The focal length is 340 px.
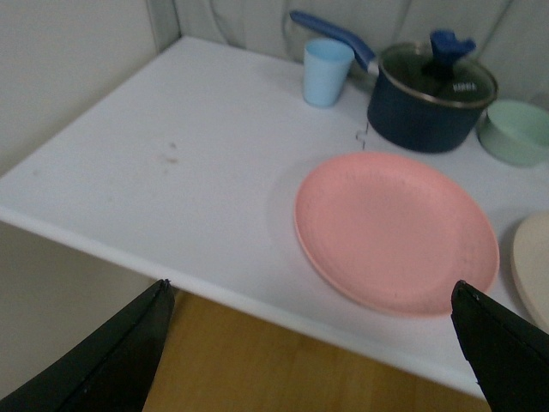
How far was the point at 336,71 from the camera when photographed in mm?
512

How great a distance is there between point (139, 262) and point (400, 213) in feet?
1.018

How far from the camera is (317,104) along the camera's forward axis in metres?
0.561

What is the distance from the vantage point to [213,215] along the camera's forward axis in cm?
40.6

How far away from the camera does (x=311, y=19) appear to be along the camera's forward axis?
55.3cm

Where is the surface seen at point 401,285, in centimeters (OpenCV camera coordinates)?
(13.3, 7.8, 35.8)

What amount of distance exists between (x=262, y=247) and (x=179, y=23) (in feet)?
1.712

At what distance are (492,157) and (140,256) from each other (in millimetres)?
523

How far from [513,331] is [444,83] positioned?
0.470 meters

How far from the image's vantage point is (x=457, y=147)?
52.3 centimetres

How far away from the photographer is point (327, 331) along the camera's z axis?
326 millimetres

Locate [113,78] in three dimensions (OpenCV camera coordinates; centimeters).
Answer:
(-26.4, -21.8, 55.8)

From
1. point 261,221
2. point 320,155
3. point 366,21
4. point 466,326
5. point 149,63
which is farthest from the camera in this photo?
point 149,63

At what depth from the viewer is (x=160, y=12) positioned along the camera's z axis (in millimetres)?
602

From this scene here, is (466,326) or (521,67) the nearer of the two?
(466,326)

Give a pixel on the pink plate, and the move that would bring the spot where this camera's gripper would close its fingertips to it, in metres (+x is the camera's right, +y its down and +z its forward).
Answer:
(395, 230), offset (0.135, 0.002, 0.306)

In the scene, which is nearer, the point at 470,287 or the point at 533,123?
the point at 470,287

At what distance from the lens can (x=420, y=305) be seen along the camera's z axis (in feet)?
1.115
